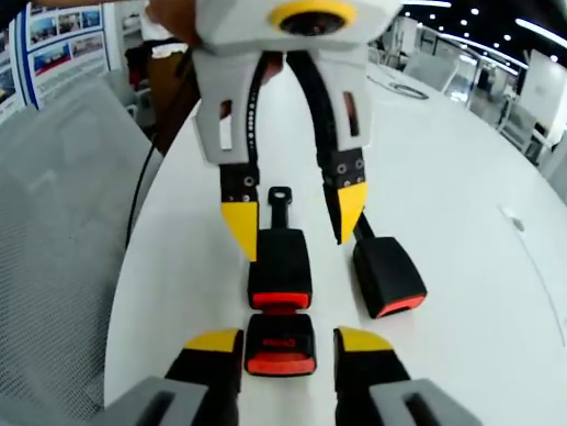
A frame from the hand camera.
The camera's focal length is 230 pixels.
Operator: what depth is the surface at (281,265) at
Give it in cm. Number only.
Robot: 17.8
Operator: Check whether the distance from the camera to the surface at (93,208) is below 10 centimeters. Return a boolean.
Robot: false
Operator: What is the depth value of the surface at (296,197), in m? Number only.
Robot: 0.282
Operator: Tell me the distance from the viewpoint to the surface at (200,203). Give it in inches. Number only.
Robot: 10.7
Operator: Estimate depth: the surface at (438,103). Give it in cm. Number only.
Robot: 74.4
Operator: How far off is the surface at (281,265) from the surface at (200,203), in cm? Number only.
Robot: 14.7
